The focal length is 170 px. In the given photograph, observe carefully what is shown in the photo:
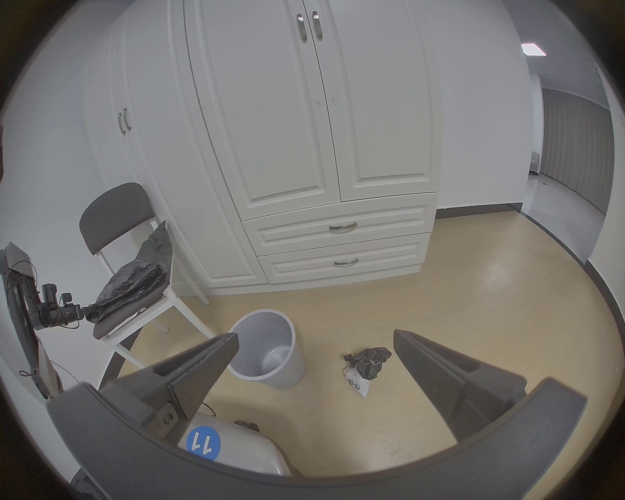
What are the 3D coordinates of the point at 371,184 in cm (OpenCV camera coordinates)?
(21.0, -23.1, 55.3)

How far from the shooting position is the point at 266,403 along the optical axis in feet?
1.51

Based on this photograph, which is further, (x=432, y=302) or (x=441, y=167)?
(x=432, y=302)

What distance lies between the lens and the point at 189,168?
1.661 feet

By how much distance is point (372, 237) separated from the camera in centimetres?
67.6

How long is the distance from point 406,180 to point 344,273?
19.34 inches

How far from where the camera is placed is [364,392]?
432mm

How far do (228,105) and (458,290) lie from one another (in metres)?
1.22

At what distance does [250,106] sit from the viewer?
40.3cm

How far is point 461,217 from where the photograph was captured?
45.38 inches

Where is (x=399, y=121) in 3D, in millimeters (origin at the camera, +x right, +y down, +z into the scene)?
(278, -411, 420)

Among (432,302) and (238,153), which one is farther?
(432,302)

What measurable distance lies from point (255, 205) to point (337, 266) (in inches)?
17.55

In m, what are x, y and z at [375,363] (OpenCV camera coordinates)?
(0.179, 0.322, 0.410)

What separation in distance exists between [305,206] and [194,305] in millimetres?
941

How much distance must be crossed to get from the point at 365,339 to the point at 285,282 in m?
0.47

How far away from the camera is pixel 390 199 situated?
0.58 meters

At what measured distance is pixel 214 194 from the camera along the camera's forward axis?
574 millimetres

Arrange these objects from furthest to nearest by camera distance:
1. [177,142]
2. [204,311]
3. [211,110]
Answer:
[204,311] > [177,142] > [211,110]

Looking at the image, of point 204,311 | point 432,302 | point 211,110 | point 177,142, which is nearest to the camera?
point 211,110

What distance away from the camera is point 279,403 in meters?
0.46

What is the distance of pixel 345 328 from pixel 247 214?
2.019 feet

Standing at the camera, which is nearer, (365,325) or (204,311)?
(365,325)
